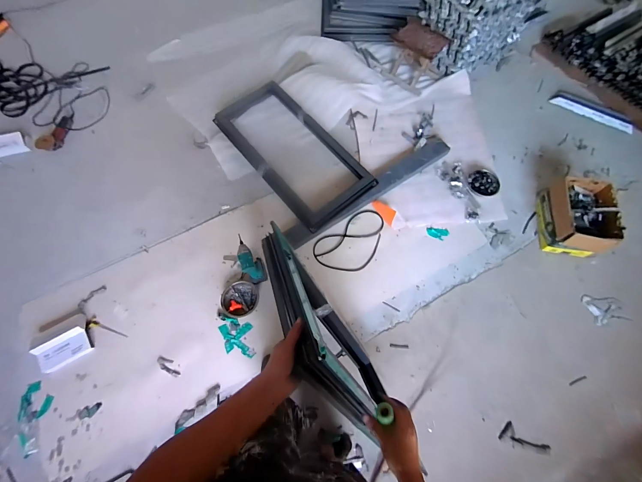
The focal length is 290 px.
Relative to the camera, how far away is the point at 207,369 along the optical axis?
1.371 metres

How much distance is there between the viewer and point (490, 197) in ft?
5.710

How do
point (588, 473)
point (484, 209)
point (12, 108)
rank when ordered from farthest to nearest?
point (12, 108) > point (484, 209) > point (588, 473)

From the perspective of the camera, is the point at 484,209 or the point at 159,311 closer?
the point at 159,311

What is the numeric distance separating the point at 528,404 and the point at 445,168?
1310 mm

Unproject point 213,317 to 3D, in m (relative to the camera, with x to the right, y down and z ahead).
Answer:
(-0.527, 0.377, 1.444)

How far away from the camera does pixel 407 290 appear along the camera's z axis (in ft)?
5.014

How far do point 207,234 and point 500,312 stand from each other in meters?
1.607

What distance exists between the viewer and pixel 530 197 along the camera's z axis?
5.880 ft

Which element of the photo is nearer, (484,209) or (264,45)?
(484,209)

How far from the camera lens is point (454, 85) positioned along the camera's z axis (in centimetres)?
205.0

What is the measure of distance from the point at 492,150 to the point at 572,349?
4.221 feet

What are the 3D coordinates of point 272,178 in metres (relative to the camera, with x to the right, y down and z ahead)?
(-0.284, -0.364, 1.719)

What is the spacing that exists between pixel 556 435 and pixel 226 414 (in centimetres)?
150.6

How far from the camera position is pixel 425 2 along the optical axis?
2.098 metres

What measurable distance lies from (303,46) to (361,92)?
720 millimetres

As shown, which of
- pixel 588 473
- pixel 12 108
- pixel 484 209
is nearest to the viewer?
pixel 588 473

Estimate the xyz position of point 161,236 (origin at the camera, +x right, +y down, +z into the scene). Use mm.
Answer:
(-886, -23, 1633)

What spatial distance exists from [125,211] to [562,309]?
244.8 centimetres

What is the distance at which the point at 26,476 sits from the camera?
1226mm

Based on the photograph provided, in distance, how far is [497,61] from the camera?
2.219 meters

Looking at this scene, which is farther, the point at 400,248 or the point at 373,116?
the point at 373,116

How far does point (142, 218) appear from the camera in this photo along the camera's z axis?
66.94 inches
